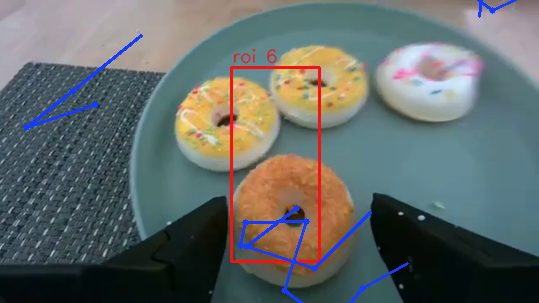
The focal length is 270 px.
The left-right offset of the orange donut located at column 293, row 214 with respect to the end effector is 0.1 inches left.
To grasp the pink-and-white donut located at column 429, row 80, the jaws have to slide right.
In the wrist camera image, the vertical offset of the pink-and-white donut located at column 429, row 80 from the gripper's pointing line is 1.7 inches up.
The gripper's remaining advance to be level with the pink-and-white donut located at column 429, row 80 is 1.5 inches.
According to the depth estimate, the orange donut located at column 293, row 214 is 3.9 inches from the camera.
